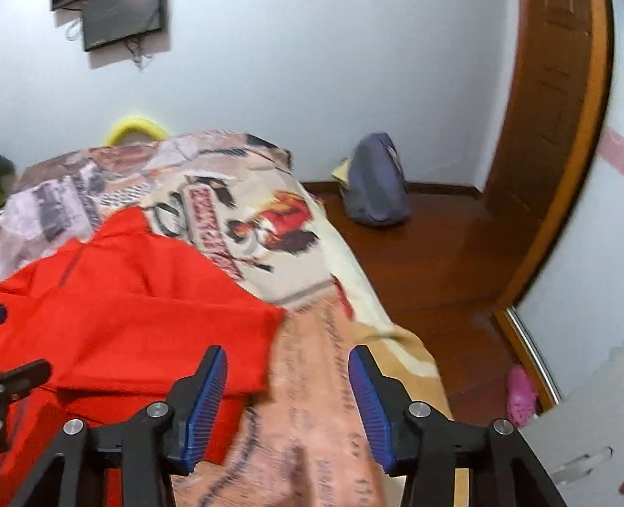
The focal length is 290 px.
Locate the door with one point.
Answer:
(552, 132)

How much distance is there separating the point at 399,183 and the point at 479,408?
1068 millimetres

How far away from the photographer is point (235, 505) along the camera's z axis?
0.551 ft

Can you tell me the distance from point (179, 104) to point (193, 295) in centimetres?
123.6

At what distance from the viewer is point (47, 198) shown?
0.463 m

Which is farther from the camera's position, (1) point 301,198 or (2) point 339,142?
(2) point 339,142

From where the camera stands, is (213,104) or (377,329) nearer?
(377,329)

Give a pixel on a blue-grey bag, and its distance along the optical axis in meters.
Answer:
[375,185], 1.367 meters

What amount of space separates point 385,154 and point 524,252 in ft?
3.192

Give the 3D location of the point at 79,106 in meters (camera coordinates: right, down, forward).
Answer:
(-1.127, -0.787, 0.986)

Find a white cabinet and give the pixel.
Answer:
(609, 438)

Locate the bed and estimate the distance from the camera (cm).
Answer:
(332, 423), 23.1 cm

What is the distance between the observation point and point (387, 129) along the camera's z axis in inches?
58.84

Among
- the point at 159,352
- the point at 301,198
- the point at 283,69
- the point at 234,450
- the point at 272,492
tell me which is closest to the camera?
the point at 272,492

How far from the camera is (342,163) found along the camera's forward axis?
4.884 ft

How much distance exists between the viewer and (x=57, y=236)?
1.485ft

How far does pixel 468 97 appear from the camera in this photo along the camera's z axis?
142.3 cm

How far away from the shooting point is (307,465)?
20.2 cm

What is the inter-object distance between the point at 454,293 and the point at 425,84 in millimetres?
1121

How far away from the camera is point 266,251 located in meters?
0.474

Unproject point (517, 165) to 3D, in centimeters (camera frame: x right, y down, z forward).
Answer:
(126.3, -56.1, 141.4)
